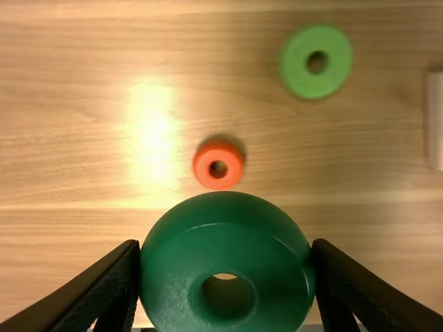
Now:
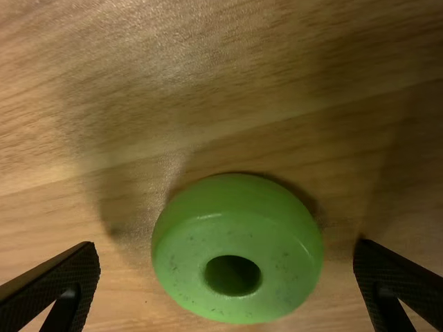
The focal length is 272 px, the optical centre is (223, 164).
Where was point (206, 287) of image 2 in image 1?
[303, 69]
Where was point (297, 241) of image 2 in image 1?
[347, 48]
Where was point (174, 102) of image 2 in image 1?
out of view
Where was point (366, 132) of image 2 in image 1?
[372, 23]
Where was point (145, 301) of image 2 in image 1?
[241, 105]
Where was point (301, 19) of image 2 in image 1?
out of view
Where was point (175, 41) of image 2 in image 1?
out of view
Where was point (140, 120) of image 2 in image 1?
out of view
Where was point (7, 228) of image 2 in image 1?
[192, 35]
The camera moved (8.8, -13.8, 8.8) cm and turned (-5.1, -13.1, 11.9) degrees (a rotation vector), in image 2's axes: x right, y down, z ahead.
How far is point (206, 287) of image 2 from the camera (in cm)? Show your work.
Same point in image 1: (303, 69)
Lens distortion: small
Without the rotation = (303, 69) rotated by (5.1, 13.1, -11.9) degrees = (353, 7)
Disparity in y = 7 - 287 = -280 px
Pixels from centre = 7 - 164 = -157 px
Depth = (focal length · move down - pixels from centre · move ahead) / disparity = (272 · (-13.8) - (-157) · 8.8) / (-280) = (-3753.6 - (-1381.6)) / (-280) = -2372 / (-280) = 8.5 cm
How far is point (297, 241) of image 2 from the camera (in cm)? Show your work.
Same point in image 1: (347, 48)
Lens distortion: small
Without the rotation = (347, 48) rotated by (5.1, 13.1, -11.9) degrees = (405, -36)
Disparity in y = -36 - 241 = -277 px
Pixels from centre = -36 - 164 = -200 px
Depth = (focal length · move down - pixels from centre · move ahead) / disparity = (272 · (-13.8) - (-200) · 8.8) / (-277) = (-3753.6 - (-1760)) / (-277) = -1993.6 / (-277) = 7.2 cm
